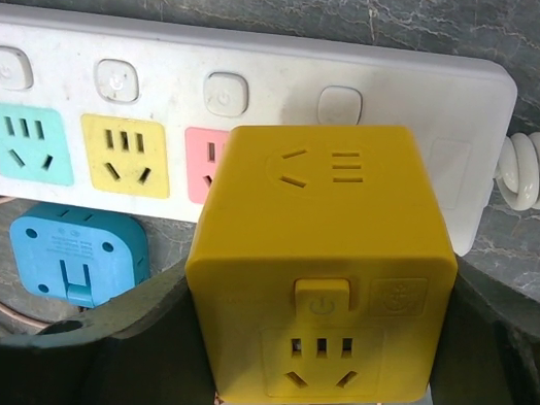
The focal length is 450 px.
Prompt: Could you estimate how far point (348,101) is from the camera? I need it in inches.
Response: approximately 6.1in

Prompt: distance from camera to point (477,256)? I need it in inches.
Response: approximately 8.2in

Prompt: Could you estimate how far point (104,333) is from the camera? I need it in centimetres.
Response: approximately 7.3cm

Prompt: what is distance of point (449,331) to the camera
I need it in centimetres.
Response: approximately 10.0cm

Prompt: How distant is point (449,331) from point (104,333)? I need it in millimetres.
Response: approximately 73mm

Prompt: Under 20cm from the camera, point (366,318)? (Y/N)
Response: Y

